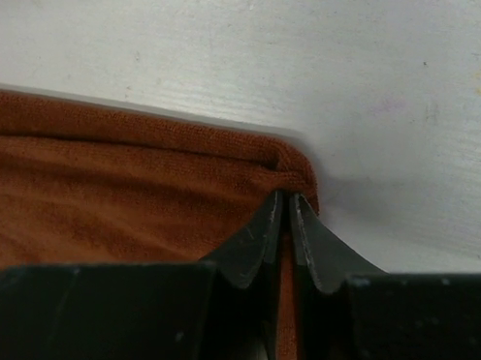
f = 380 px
Q1. Work out how far the gripper fingertips are from the brown towel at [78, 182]. Answer in centimetres.
A1. 10.4 centimetres

